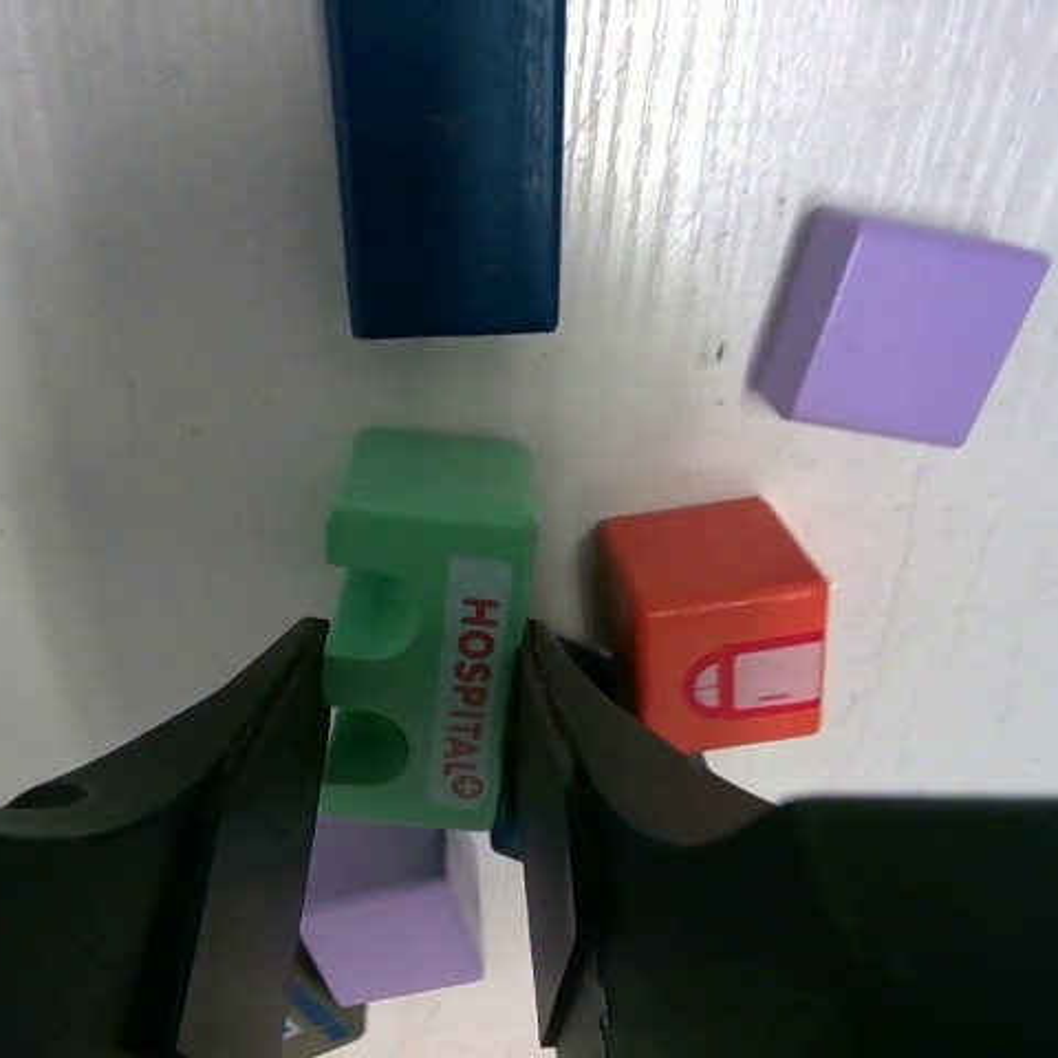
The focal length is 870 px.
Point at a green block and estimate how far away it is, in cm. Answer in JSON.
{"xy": [430, 527], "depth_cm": 11.7}
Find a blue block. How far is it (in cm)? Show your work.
Location: (446, 87)
Endpoints: (340, 169), (560, 169)
Size in pixels = 560 - 340 = 220 px
Real size ≈ 2.9 cm
Distance from the camera = focal length × real size / size in pixels = 870 × 2.9 / 220 = 11.5 cm
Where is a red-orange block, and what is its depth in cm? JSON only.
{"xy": [719, 596], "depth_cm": 12.8}
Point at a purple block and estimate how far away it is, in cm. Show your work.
Location: (902, 320)
Endpoints: (785, 303), (1003, 357)
Size in pixels = √((1003 - 785)² + (357 - 303)²) = 225 px
Real size ≈ 3.2 cm
Distance from the camera = focal length × real size / size in pixels = 870 × 3.2 / 225 = 12.4 cm
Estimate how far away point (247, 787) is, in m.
0.087
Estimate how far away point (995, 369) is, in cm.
12.7
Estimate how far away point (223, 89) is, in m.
0.119
